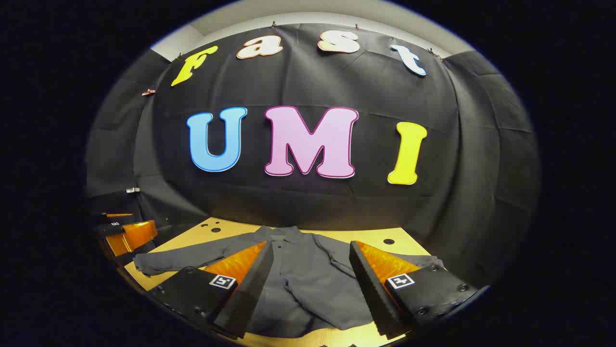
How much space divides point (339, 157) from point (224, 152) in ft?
1.60

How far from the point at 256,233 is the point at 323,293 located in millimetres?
461

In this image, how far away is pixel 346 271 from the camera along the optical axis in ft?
1.30

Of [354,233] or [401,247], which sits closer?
[401,247]

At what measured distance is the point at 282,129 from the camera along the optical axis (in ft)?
1.89

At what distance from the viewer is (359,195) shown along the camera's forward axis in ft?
2.18

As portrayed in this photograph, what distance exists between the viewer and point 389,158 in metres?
0.62

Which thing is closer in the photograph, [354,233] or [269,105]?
[269,105]

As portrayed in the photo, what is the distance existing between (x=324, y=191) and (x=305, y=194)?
0.08m

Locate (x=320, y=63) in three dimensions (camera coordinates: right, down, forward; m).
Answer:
(0.050, -0.572, 0.506)

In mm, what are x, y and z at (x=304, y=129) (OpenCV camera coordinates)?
(-16, -213, 579)

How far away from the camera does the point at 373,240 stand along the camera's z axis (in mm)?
639

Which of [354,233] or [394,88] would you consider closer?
[394,88]

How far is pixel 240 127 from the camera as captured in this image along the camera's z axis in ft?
1.87

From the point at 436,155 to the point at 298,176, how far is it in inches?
28.49

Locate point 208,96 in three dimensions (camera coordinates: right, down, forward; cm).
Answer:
(-47.9, -43.4, 51.9)

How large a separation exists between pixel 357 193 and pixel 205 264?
2.232 ft

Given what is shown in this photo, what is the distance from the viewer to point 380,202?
67.4 cm

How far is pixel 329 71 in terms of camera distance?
518 millimetres

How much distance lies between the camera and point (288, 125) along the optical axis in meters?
0.57

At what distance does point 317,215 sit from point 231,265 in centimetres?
63.2
